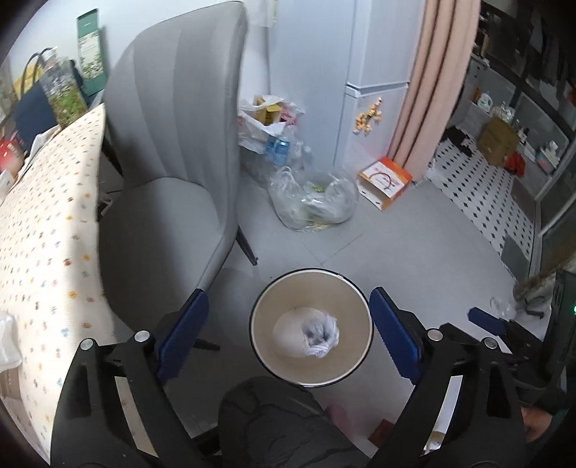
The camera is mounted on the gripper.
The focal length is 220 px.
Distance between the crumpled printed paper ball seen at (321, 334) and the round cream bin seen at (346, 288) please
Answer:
21.4cm
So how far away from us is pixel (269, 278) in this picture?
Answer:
87.7cm
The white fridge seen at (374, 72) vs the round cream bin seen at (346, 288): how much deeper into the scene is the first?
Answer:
14.8cm
